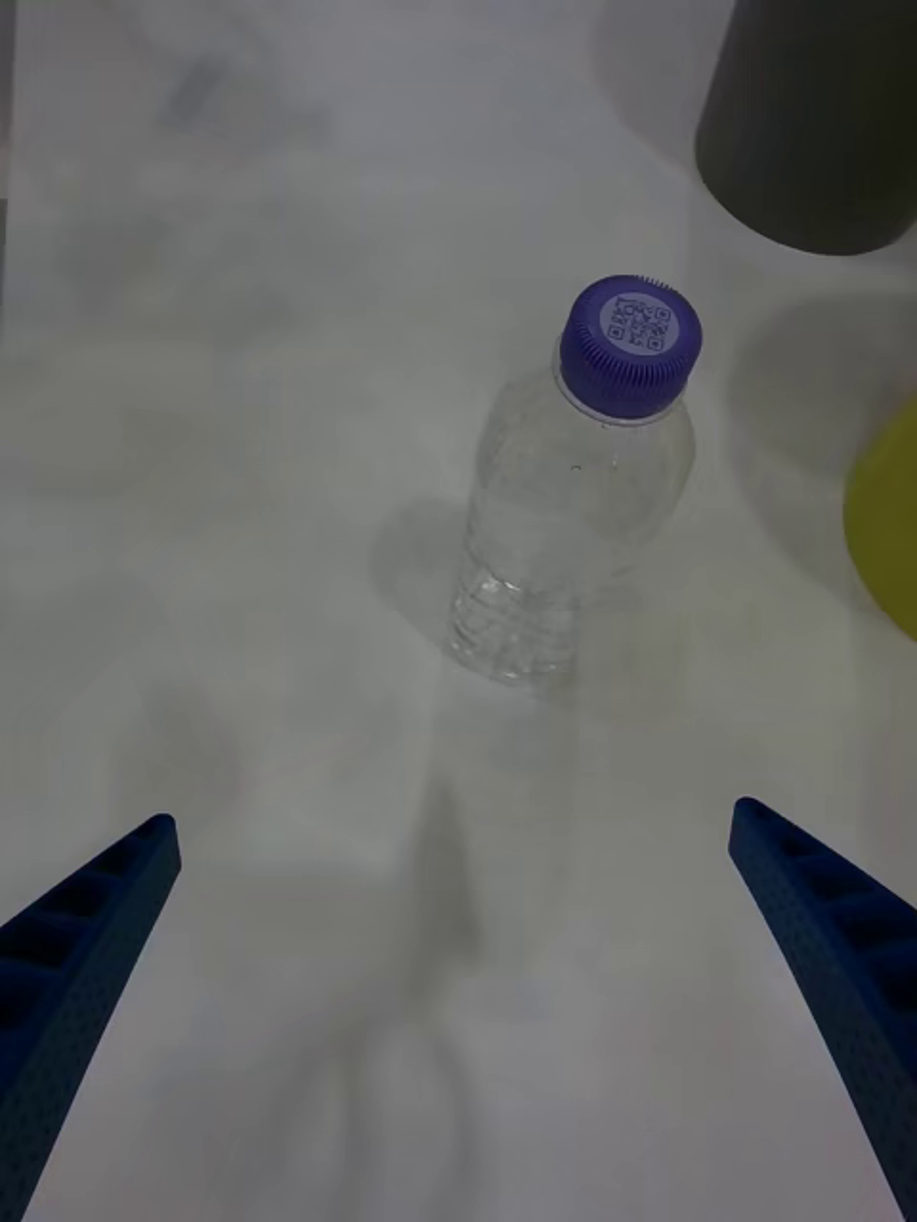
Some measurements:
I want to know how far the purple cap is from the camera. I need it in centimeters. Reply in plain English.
The purple cap has a depth from the camera of 16.2 cm.

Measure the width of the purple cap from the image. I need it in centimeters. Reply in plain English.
To grasp the purple cap, the gripper must open about 3.0 cm.

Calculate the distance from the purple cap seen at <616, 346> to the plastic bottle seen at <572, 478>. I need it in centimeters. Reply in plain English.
The 3D distance between the purple cap seen at <616, 346> and the plastic bottle seen at <572, 478> comes to 4.0 cm.

